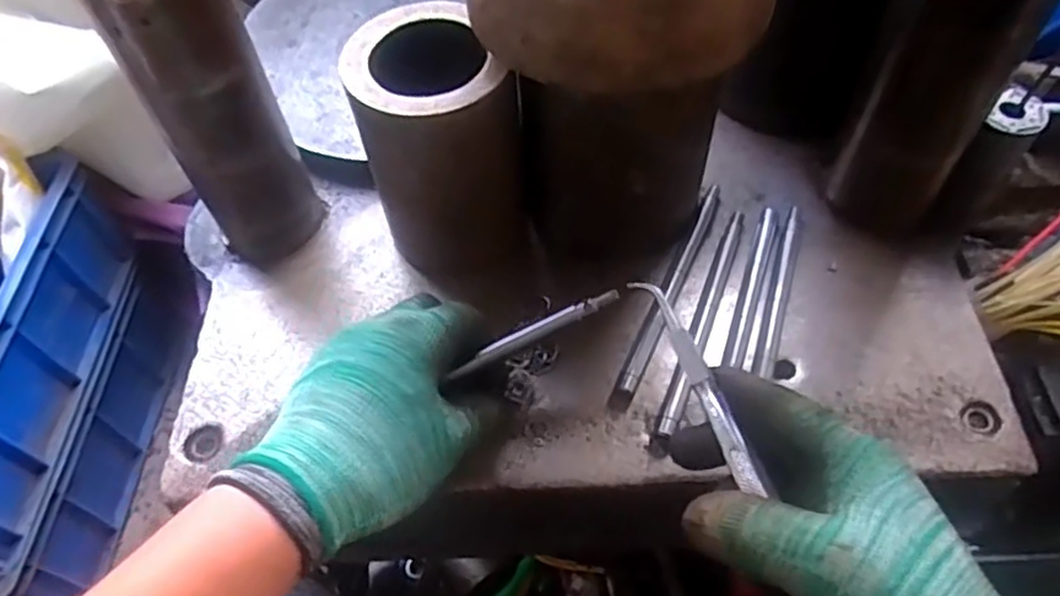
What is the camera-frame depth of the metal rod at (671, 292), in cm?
43.7
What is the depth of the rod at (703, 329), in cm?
42.3
